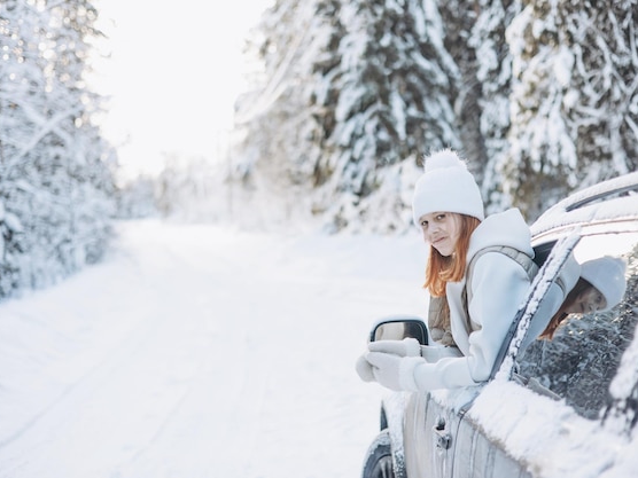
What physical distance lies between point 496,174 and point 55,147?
1287 cm

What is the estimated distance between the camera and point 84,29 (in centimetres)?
1228

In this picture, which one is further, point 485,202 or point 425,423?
point 485,202

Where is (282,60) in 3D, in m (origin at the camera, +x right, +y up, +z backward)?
(-1.31, 6.51, -21.49)

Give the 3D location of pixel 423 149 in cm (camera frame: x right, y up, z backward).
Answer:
(306, 260, -1709)

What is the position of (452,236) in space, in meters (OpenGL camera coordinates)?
(0.58, 0.01, -2.56)

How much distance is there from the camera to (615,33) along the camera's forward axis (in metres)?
9.73

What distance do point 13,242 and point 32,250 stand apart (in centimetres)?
155

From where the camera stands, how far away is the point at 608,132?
420 inches

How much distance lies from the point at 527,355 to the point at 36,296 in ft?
34.5

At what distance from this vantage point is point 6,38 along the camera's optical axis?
9099 mm

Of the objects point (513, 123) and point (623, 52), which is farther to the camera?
point (513, 123)

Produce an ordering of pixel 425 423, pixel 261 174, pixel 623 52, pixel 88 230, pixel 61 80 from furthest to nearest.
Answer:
pixel 261 174 → pixel 88 230 → pixel 61 80 → pixel 623 52 → pixel 425 423

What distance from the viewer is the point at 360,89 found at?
17.2 metres

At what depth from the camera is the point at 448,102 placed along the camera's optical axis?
17.9 meters

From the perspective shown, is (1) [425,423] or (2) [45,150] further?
(2) [45,150]

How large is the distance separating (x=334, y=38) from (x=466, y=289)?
1673 cm

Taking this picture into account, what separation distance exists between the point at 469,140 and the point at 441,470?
64.9ft

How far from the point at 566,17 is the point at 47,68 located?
9.42 m

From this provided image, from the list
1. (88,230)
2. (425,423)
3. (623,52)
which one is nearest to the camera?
(425,423)

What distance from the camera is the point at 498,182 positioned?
1899cm

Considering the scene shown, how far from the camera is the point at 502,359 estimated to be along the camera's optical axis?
6.62ft

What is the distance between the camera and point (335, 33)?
17743 mm
